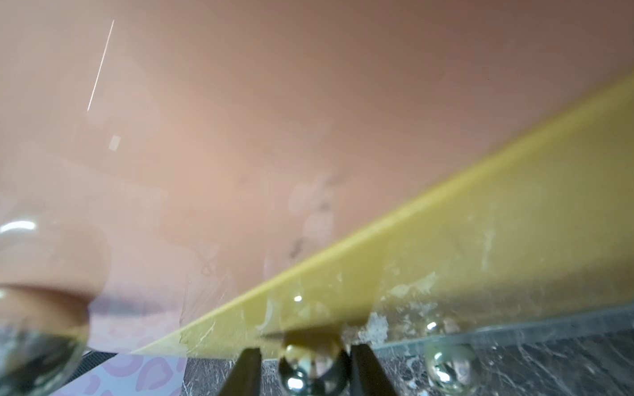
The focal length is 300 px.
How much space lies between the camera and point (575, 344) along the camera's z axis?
0.510 feet

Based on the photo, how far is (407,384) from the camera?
217mm

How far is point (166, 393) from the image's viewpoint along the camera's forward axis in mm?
602

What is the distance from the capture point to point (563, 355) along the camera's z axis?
15.8cm

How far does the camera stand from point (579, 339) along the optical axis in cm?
15.5

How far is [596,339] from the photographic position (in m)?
0.15

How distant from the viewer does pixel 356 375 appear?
81 millimetres

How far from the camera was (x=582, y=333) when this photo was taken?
0.15 m
